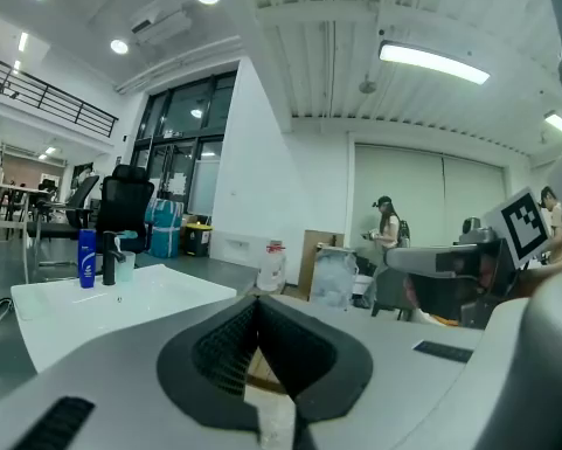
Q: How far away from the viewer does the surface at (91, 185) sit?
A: 974 millimeters
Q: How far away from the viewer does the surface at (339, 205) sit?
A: 2763 millimeters
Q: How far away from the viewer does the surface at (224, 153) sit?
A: 3091 millimeters
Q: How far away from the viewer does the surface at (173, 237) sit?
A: 2372 millimeters
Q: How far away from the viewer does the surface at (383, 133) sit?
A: 2570 millimeters
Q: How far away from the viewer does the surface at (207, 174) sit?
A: 3524 millimeters
